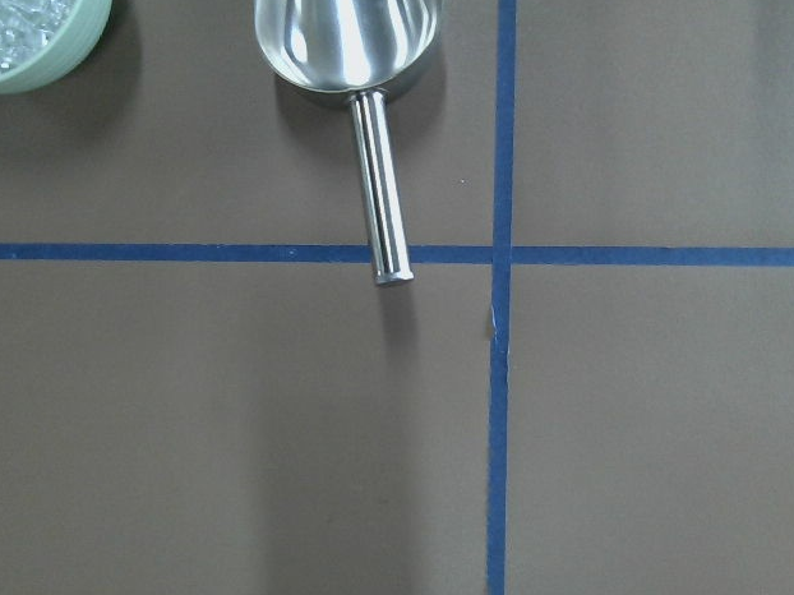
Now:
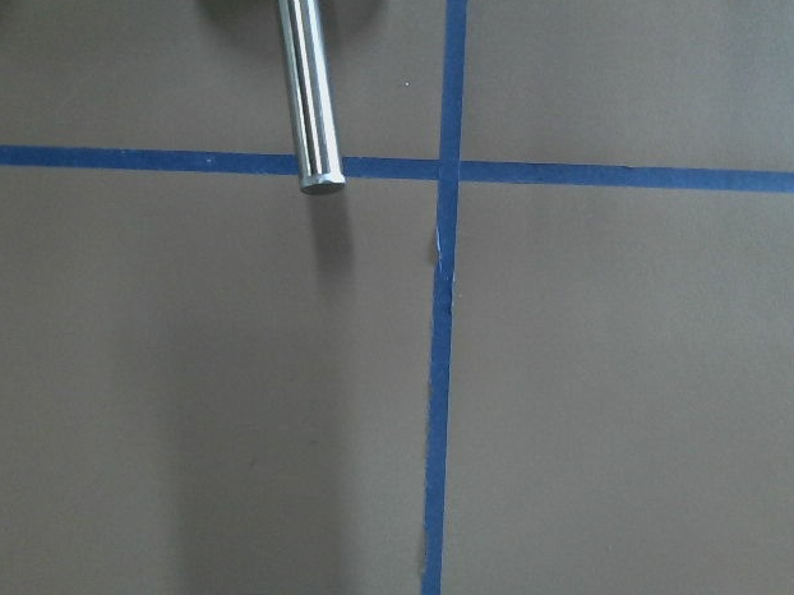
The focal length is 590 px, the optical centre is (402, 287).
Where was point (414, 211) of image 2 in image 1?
[471, 292]
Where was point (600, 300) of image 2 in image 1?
[645, 370]
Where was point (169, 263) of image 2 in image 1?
[257, 342]
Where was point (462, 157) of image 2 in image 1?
[513, 243]
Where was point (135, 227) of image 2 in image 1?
[229, 311]
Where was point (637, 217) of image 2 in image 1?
[677, 293]
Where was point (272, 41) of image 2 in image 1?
[344, 148]
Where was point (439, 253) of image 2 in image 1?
[495, 329]
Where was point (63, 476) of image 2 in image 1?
[166, 530]
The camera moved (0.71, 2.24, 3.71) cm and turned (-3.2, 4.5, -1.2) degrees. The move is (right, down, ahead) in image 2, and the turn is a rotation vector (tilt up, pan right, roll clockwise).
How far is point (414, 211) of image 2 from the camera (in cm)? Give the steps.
In image 1: (471, 292)
Lens distortion: small
Without the rotation = (471, 292) rotated by (3.2, -4.5, 1.2) degrees = (425, 260)
Shift in y = 260 − 211 = 49 px
Pixels from centre = 260 − 287 = -27 px
Depth = (focal length × move down − pixels from centre × move ahead) / shift = (590 × 2.24 − (-27) × 3.71) / 49 = (1321.6 − (-100.17)) / 49 = 1421.77 / 49 = 29.0 cm
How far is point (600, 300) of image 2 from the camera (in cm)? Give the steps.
In image 1: (645, 370)
Lens distortion: small
Without the rotation = (645, 370) rotated by (3.2, -4.5, 1.2) degrees = (590, 339)
Shift in y = 339 − 300 = 39 px
Pixels from centre = 339 − 287 = 52 px
Depth = (focal length × move down − pixels from centre × move ahead) / shift = (590 × 2.24 − 52 × 3.71) / 39 = (1321.6 − 192.92) / 39 = 1128.68 / 39 = 28.9 cm
